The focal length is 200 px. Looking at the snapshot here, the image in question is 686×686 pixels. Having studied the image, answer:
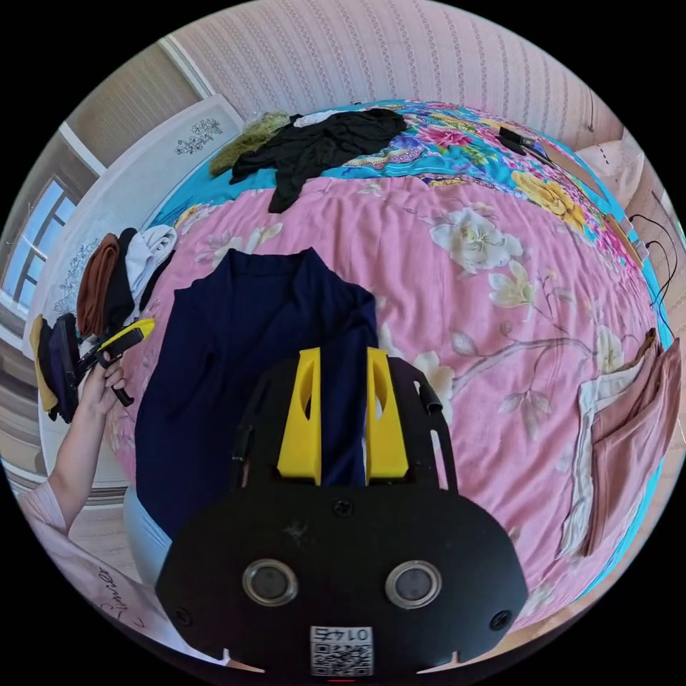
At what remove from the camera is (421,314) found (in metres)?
0.182

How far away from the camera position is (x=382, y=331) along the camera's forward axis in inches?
7.48

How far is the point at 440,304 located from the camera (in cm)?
17.9

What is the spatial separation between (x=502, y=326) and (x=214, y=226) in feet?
1.714

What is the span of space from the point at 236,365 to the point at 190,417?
0.337 feet

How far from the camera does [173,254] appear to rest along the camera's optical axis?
0.369m

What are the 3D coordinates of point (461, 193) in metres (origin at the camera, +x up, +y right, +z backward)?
(0.232, 0.181, -0.211)

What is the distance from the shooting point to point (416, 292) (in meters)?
0.188

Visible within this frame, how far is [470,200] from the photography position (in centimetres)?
20.3

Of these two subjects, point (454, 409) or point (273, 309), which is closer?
point (454, 409)

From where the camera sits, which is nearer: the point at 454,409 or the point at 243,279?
the point at 454,409

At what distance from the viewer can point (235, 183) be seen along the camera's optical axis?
1.370ft

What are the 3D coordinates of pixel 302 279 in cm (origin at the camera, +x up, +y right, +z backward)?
(7.8, -4.2, -21.2)

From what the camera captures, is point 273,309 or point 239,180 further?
point 239,180

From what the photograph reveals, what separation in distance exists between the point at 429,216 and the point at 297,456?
283 mm

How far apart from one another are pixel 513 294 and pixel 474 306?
0.051 meters

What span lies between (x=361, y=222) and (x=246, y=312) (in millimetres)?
185

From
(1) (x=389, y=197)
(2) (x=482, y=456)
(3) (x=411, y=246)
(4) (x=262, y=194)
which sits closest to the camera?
(2) (x=482, y=456)

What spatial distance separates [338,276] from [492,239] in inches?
7.57

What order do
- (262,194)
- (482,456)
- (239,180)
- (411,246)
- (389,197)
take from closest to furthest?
(482,456)
(411,246)
(389,197)
(262,194)
(239,180)

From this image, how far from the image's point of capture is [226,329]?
23.6 centimetres

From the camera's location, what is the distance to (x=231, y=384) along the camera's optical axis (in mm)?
213

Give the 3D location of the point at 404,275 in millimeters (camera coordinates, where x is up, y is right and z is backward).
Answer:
(77, 66, -195)
